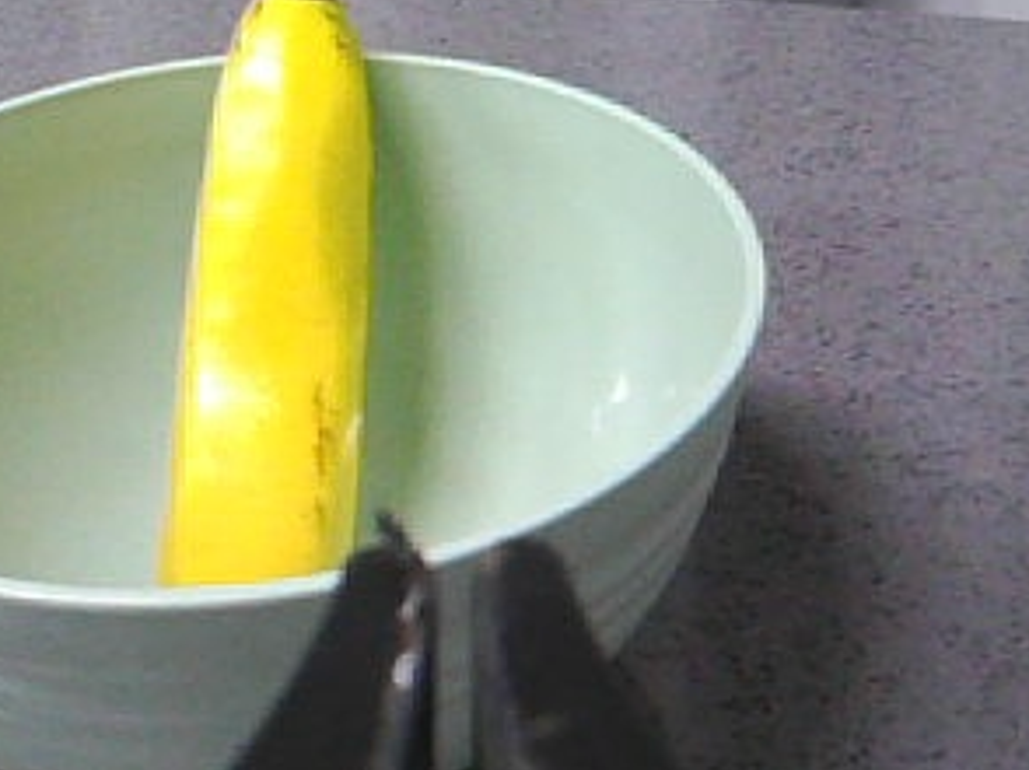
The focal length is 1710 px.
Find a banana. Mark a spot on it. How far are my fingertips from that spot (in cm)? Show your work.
Where the fingertips would meet: at (447, 663), depth: about 11.7 cm
Banana: at (264, 488), depth: about 34.0 cm
Forward = object depth - fingertip depth = 34.0 - 11.7 = 22.3 cm
Right of the fingertips: about -3.5 cm
Down from the fingertips: about 2.6 cm
Distance = sqrt(forward^2 + right^2 + down^2) = sqrt(22.3^2 + (-3.5)^2 + 2.6^2) = 22.7 cm
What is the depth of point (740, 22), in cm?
66.9
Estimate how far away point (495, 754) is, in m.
0.089
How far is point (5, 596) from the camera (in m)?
0.243
